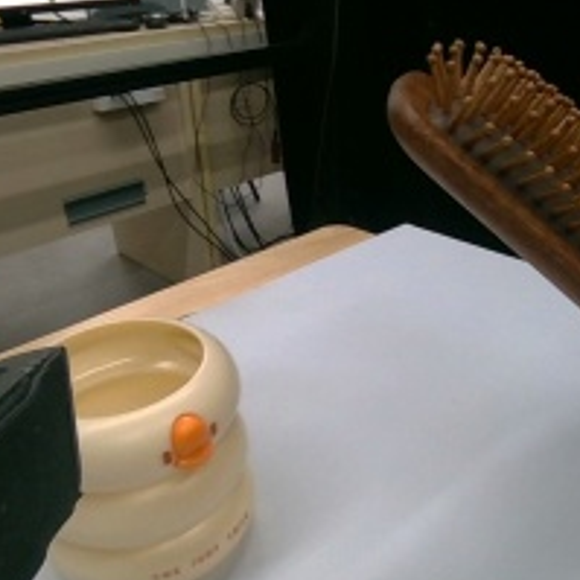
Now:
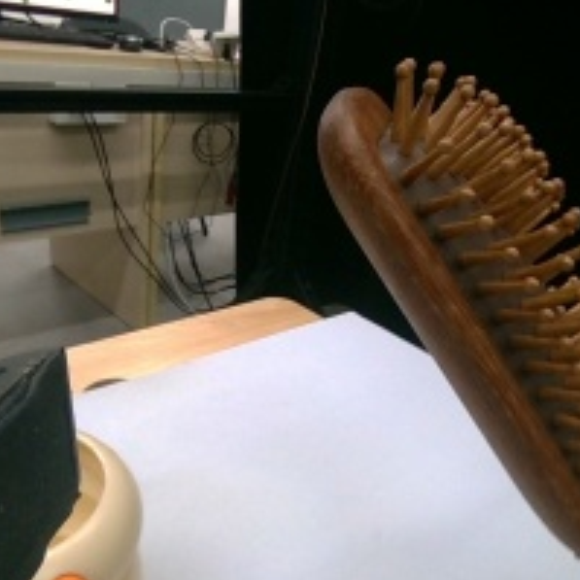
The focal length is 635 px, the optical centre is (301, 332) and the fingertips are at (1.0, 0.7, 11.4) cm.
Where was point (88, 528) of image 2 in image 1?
[195, 385]
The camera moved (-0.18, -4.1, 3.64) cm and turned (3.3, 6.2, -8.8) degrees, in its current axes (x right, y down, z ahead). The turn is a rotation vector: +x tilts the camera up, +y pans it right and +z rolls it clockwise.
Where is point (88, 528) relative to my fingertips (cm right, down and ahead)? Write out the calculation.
Match in image 1: (195, 385)
Lens distortion: small
Corrected for the turn = (195, 385) rotated by (-3.3, -6.2, 8.8) degrees = (112, 401)
Disparity in y = 401 - 528 = -127 px
Pixels from centre = 401 - 332 = 69 px
Depth = (focal length * move down - pixels from centre * move ahead) / disparity = (635 * (-4.1) - 69 * 3.64) / (-127) = (-2603.5 - 251.16) / (-127) = -2854.66 / (-127) = 22.5 cm
Right of the camera = (x - centre x) * depth / focal length = (88 - 301) * 22.5 / 635 = -7.5 cm
Down from the camera = (y - centre y) * depth / focal length = (528 - 332) * 22.5 / 635 = 6.9 cm
From the fingertips = (right, down, depth) - fingertips = (-7.5, 6.9, 22.5) - (1.0, 0.7, 11.4) = (-8.5, 6.2, 11.1) cm
Between the fingers? no
